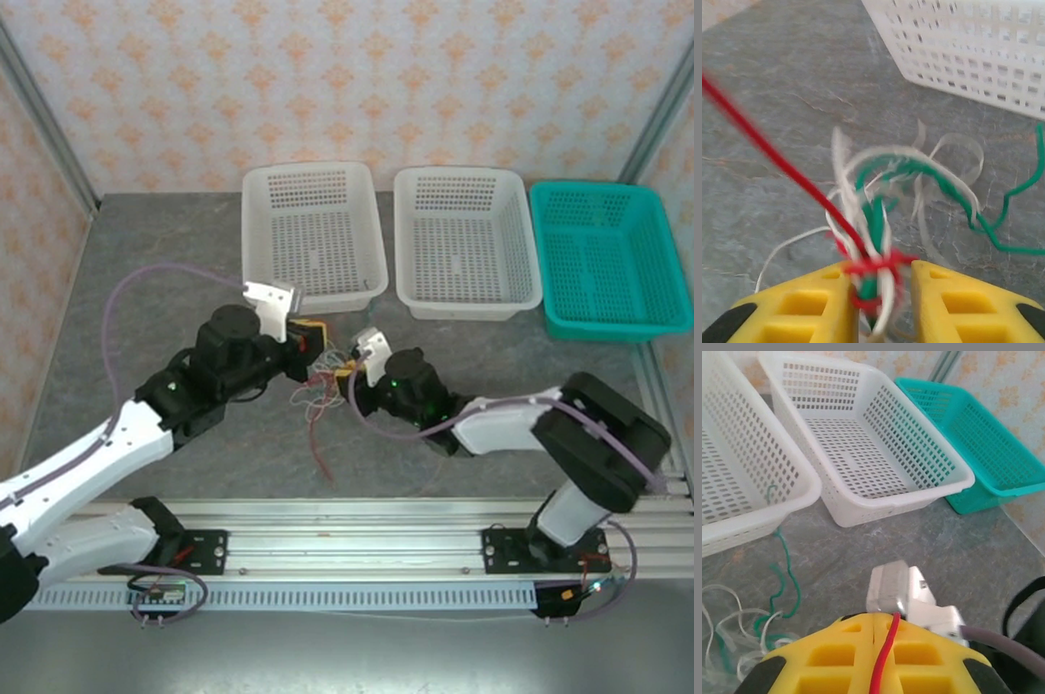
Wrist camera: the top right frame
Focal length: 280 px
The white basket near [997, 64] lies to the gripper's right.
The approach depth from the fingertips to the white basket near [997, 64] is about 0.123 m.
